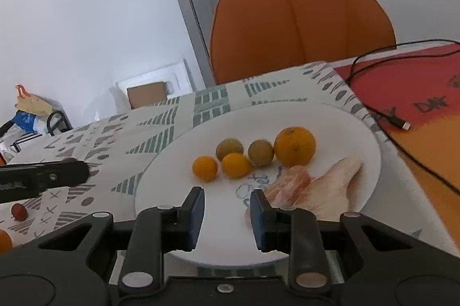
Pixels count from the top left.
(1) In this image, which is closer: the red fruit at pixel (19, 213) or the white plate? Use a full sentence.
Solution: Between the white plate and the red fruit at pixel (19, 213), the nearer to the camera turns out to be the white plate.
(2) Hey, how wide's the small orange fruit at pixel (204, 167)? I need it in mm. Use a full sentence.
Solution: The small orange fruit at pixel (204, 167) measures 23 mm across.
